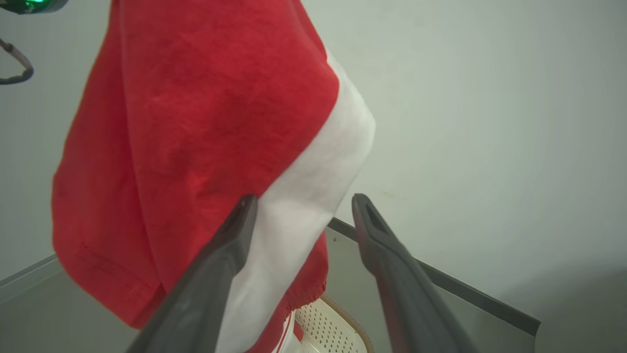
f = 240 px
<question>Tell me the distance between the camera and the surface at <373, 239>. [inches] No need to be exact. Answer in JSON.</question>
<answer>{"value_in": 3}</answer>
<question>Tell me the distance between the camera and the surface at <220, 250>. [inches] No need to be exact. Answer in JSON.</question>
<answer>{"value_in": 3}</answer>
<question>Tell me the distance between the camera and the surface at <463, 287>. [inches] No need to be exact. Answer in JSON.</question>
<answer>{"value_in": 23}</answer>
<question>Tell me the distance between the camera and the surface at <96, 16>. [inches] No need to be exact. Answer in JSON.</question>
<answer>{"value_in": 19}</answer>
